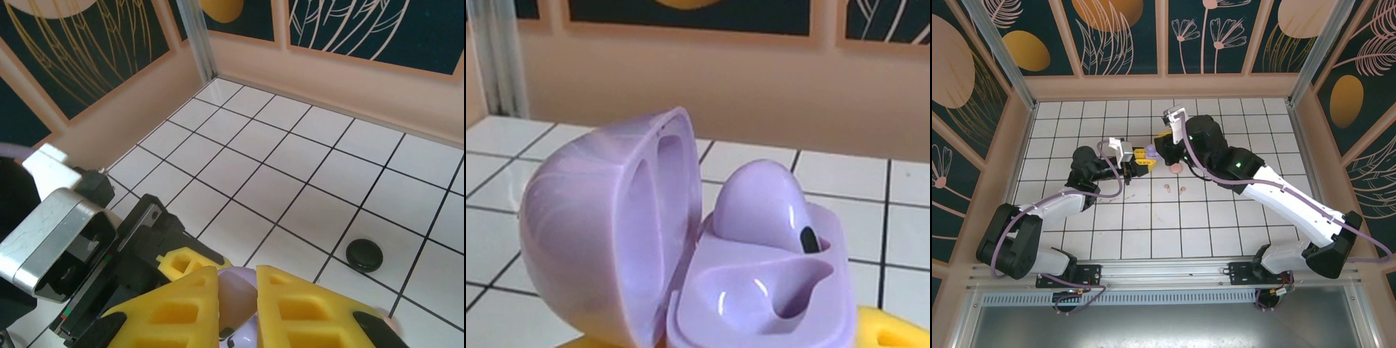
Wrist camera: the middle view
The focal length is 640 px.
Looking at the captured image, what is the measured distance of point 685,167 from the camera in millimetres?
92

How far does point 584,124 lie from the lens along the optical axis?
0.87m

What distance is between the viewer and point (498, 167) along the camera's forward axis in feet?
2.30

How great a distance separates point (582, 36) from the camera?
816 mm

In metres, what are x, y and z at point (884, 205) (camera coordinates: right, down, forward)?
(0.179, 0.031, 0.600)

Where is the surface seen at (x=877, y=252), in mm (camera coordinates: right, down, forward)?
(153, 67, 537)

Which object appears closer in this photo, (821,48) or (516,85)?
(821,48)

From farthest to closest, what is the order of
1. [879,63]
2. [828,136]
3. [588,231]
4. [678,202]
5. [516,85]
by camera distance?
[516,85]
[828,136]
[879,63]
[678,202]
[588,231]

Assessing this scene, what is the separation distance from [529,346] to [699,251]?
41.8cm

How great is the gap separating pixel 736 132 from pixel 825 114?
0.381ft

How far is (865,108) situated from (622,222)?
2.334ft

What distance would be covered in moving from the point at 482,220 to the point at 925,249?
39.9 centimetres

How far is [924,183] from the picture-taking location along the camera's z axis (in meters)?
0.63

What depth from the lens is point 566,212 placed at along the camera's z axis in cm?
6.5

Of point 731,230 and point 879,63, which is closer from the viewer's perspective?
point 731,230

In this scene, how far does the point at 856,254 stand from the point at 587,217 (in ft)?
1.64

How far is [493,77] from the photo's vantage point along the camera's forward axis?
856 millimetres

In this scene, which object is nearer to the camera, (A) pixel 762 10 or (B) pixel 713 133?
(A) pixel 762 10

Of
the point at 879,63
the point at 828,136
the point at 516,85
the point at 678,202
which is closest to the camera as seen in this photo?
the point at 678,202

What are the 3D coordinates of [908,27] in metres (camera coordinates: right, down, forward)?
(0.236, -0.164, 0.684)

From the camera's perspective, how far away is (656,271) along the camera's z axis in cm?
7.2

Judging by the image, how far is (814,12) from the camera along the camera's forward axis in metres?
0.71
